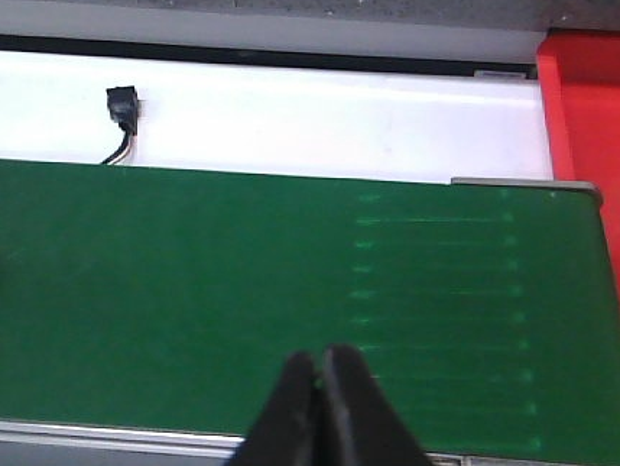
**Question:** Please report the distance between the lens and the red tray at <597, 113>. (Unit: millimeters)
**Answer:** 506

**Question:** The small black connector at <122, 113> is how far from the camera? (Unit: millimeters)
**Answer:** 506

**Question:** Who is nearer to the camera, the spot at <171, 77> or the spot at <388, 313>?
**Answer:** spot at <388, 313>

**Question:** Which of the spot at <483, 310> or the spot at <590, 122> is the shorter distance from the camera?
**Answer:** spot at <483, 310>

